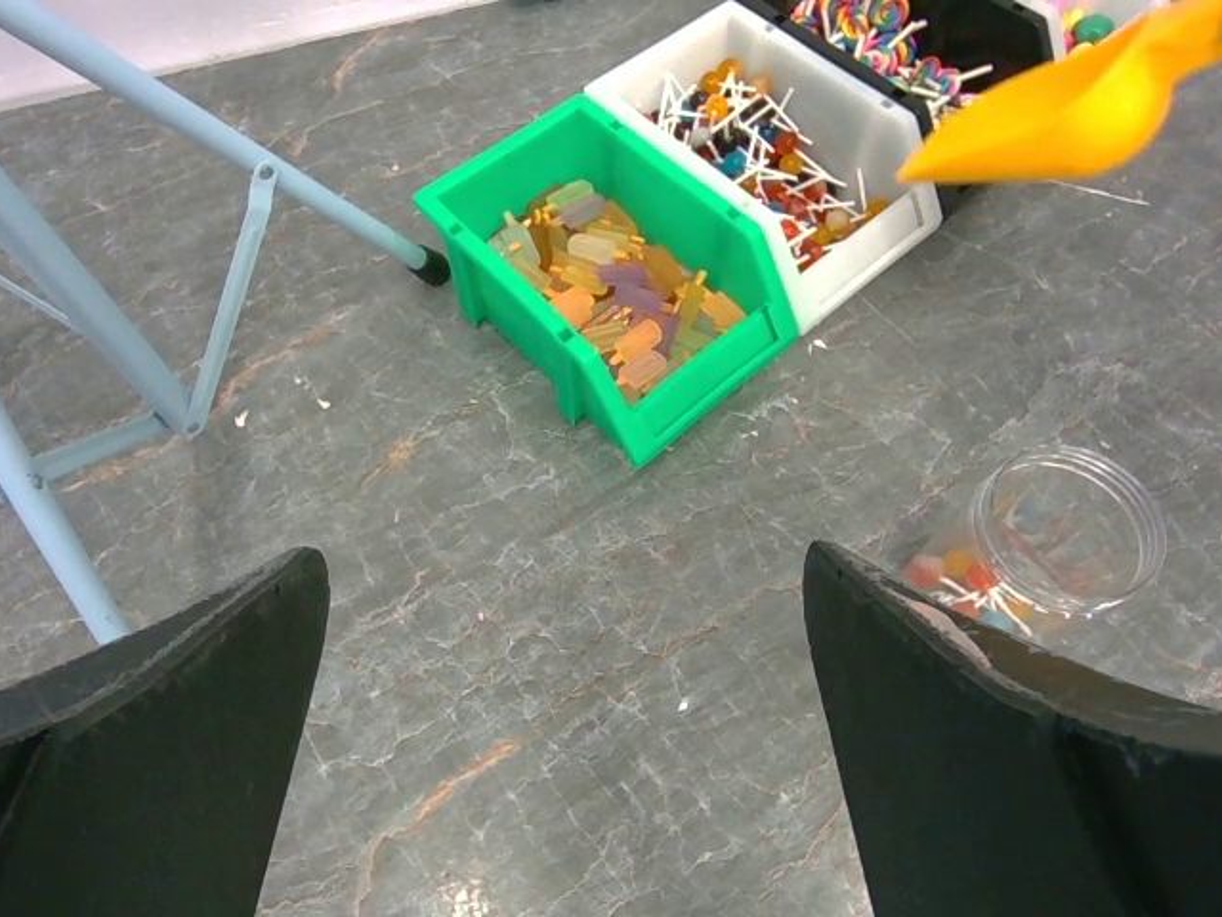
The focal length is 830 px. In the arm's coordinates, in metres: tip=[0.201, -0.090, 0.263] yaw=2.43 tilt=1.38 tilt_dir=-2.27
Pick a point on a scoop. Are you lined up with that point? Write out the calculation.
Scoop: at (1068, 119)
Where the gripper would land if it went straight down: (596, 772)
Error right in the image ~ 0.191 m
Error up in the image ~ 0.209 m
Image right, in the arm's axes = (cos(yaw), sin(yaw)) = (cos(2.43), sin(2.43)) = (-0.757, 0.653)
Image up, in the arm's axes = (-sin(yaw), cos(yaw)) = (-0.653, -0.757)
Move = error right * image right + error up * image up = 0.191 * (-0.757, 0.653) + 0.209 * (-0.653, -0.757) = (-0.281, -0.033) m
New position = tip + move = (0.201, -0.090) + (-0.281, -0.033) = (-0.080, -0.123) m
Length of the move = sqrt((-0.281)**2 + (-0.033)**2) = 0.283 m
Lined up (within 0.02 m)? 0.283 >= 0.02, so no
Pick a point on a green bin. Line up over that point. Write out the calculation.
Green bin: at (573, 144)
Where the gripper would land if it went straight down: (596, 772)
Error right in the image ~ -0.004 m
Error up in the image ~ 0.331 m
Image right, in the arm's axes = (cos(yaw), sin(yaw)) = (cos(2.43), sin(2.43)) = (-0.757, 0.653)
Image up, in the arm's axes = (-sin(yaw), cos(yaw)) = (-0.653, -0.757)
Move = error right * image right + error up * image up = -0.004 * (-0.757, 0.653) + 0.331 * (-0.653, -0.757) = (-0.213, -0.253) m
New position = tip + move = (0.201, -0.090) + (-0.213, -0.253) = (-0.012, -0.343) m
Length of the move = sqrt((-0.213)**2 + (-0.253)**2) = 0.331 m
Already lined up (within 0.02 m)? 0.331 >= 0.02, so no
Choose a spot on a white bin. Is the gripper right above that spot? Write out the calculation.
White bin: at (860, 128)
Where the gripper would land if it went straight down: (596, 772)
Error right in the image ~ 0.160 m
Error up in the image ~ 0.335 m
Image right, in the arm's axes = (cos(yaw), sin(yaw)) = (cos(2.43), sin(2.43)) = (-0.757, 0.653)
Image up, in the arm's axes = (-sin(yaw), cos(yaw)) = (-0.653, -0.757)
Move = error right * image right + error up * image up = 0.160 * (-0.757, 0.653) + 0.335 * (-0.653, -0.757) = (-0.340, -0.149) m
New position = tip + move = (0.201, -0.090) + (-0.340, -0.149) = (-0.139, -0.239) m
Length of the move = sqrt((-0.340)**2 + (-0.149)**2) = 0.371 m
Lined up (within 0.02 m)? 0.371 >= 0.02, so no
